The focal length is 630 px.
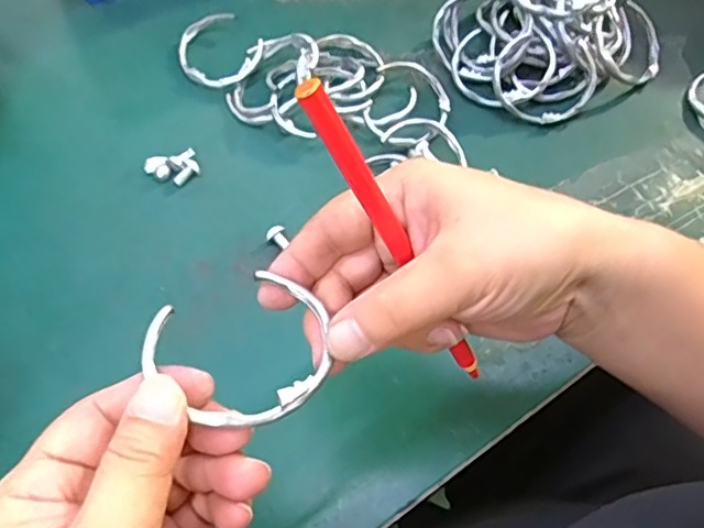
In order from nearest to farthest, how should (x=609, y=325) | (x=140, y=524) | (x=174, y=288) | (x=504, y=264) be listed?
(x=140, y=524) → (x=504, y=264) → (x=609, y=325) → (x=174, y=288)

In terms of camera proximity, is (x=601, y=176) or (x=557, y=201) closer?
(x=557, y=201)

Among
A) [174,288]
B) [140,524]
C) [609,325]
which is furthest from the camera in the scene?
[174,288]

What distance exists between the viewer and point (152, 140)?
0.41 metres

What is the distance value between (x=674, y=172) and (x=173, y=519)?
35.6 centimetres

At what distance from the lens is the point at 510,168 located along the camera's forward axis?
39.9 centimetres

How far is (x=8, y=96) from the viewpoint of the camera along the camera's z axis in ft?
1.45

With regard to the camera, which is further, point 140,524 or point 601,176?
point 601,176

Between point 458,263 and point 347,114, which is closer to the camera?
point 458,263

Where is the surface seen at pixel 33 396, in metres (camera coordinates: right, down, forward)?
(-0.169, 0.071, 0.339)

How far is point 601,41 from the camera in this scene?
409 millimetres

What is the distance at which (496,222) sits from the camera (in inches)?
8.60

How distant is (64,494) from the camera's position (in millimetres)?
191

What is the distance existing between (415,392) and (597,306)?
12.6cm

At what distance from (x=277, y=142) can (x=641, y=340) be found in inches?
10.24

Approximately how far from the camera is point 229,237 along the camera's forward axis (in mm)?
378

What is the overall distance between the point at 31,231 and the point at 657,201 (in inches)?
15.23

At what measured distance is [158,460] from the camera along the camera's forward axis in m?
0.19

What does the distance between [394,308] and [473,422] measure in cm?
13.8

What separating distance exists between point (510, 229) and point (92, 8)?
405 millimetres

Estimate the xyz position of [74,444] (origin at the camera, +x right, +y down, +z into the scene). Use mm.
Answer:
(-87, 57, 199)

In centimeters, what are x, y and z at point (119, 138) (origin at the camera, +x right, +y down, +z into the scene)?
(-15.3, -8.3, 41.8)

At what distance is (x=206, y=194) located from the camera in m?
0.39
